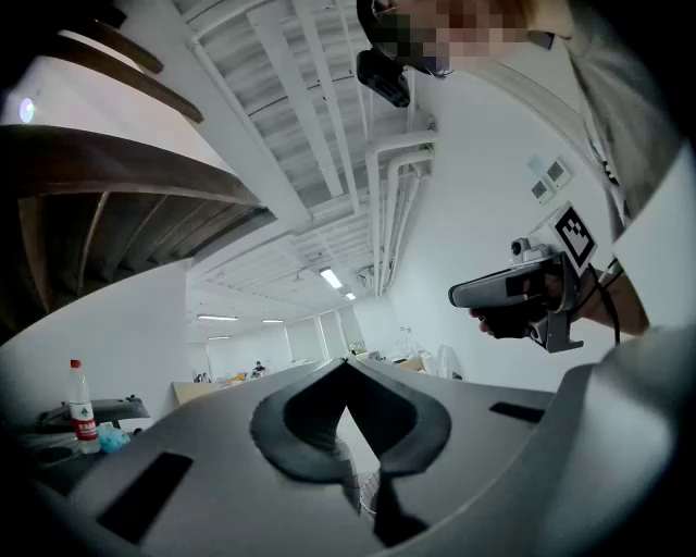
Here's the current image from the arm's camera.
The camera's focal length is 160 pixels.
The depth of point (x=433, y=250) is 167cm.
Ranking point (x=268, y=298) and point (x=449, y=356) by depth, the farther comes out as point (x=268, y=298).
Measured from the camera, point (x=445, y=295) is 171cm away.
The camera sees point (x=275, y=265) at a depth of 267cm.
